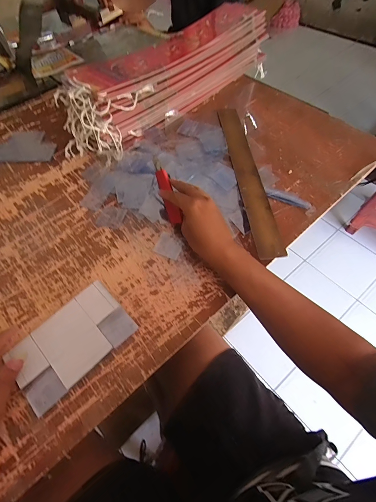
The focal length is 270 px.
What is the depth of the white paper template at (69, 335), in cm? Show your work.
Edges: (18, 386), (117, 304)
Real size across the view ≈ 19.3 cm
Size in pixels = √((117 - 18)² + (386 - 304)²) = 129 px
Distance from the camera = focal length · real size / size in pixels = 270 · 19.3 / 129 = 40.4 cm
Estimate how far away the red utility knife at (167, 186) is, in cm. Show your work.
Edges: (155, 156), (178, 226)
Real size across the view ≈ 14.0 cm
Size in pixels = √((178 - 155)² + (226 - 156)²) = 74 px
Distance from the camera = focal length · real size / size in pixels = 270 · 14.0 / 74 = 51.1 cm
